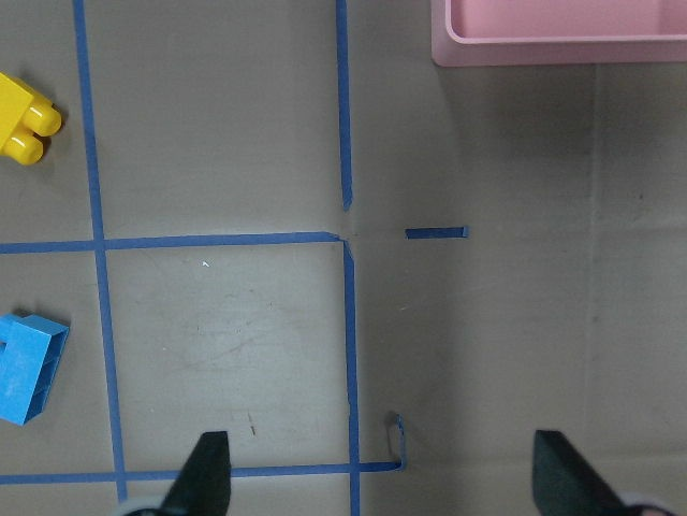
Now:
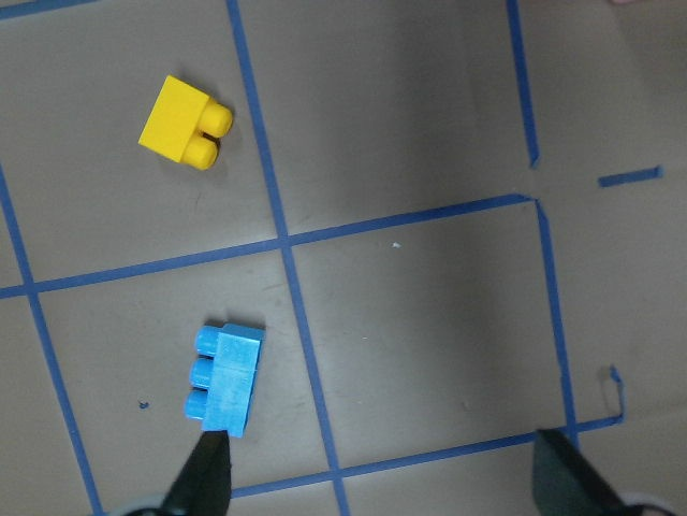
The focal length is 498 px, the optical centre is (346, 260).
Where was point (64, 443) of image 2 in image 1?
out of view
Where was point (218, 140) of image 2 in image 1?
[46, 138]
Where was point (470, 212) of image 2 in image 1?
[280, 243]
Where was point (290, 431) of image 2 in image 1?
[82, 427]
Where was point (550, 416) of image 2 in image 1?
[334, 452]
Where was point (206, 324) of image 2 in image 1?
[13, 312]
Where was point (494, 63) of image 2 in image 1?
[318, 108]
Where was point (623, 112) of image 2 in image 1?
[436, 172]
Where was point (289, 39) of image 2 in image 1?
[127, 56]
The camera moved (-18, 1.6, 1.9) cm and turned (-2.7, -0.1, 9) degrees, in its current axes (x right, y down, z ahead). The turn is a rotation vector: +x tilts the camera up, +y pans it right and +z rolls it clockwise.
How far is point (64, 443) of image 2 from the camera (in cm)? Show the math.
Same point in image 1: out of view, so can't triangulate
Estimated depth ~ 47.5 cm
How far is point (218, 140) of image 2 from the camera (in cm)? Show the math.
Same point in image 1: (46, 138)
Lens distortion: small
Corrected for the turn = (46, 138) rotated by (2.7, 0.1, -9) degrees = (27, 162)
Shift in x = 27 - 218 = -191 px
Pixels from centre = 27 - 346 = -319 px
Depth = (focal length * move right - pixels from centre * move ahead) / shift = (498 * (-18) - (-319) * 1.9) / (-191) = (-8964 - (-606.1)) / (-191) = -8357.9 / (-191) = 43.8 cm
